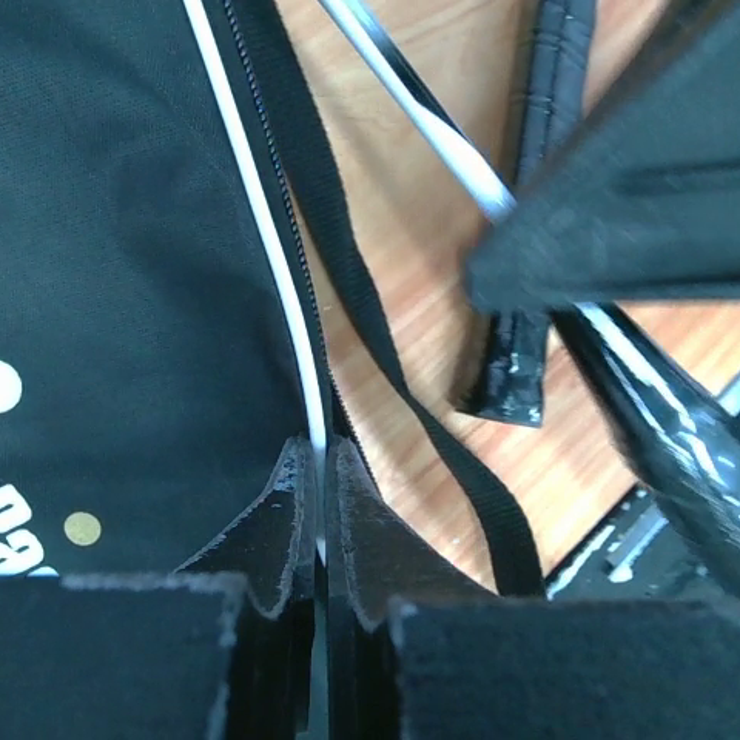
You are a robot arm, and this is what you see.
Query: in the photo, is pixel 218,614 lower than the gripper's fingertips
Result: yes
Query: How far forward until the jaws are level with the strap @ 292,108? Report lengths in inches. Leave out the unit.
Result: 4.7
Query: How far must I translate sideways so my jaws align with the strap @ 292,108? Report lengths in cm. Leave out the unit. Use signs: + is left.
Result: 1.1
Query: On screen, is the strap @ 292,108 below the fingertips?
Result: no
